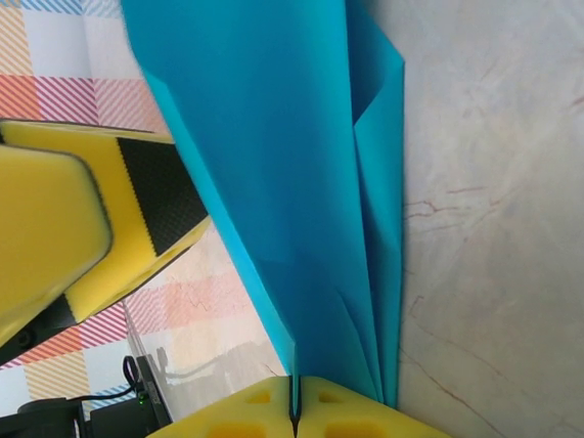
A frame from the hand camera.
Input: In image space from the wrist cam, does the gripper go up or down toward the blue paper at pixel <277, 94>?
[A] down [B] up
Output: [B]
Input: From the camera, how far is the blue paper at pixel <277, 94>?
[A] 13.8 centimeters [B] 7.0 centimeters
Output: [B]
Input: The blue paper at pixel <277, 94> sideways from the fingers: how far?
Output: left: 0.4 centimeters
